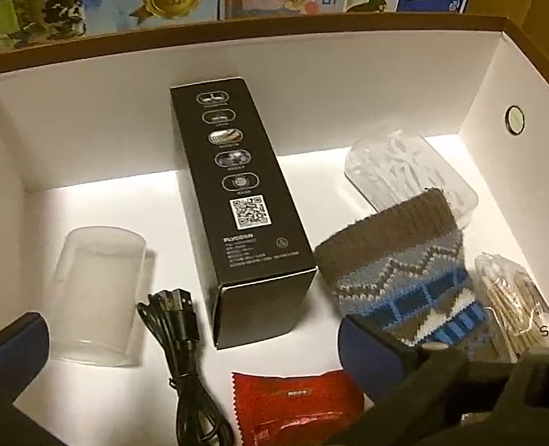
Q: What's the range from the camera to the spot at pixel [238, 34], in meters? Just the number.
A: 0.25
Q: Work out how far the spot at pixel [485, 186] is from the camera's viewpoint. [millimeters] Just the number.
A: 357
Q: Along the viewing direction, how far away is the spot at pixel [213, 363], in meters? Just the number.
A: 0.26
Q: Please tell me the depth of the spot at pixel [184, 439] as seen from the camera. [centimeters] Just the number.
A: 22
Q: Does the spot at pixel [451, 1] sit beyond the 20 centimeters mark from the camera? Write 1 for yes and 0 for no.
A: 1
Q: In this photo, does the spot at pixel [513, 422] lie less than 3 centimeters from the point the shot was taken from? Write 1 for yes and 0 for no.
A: 0
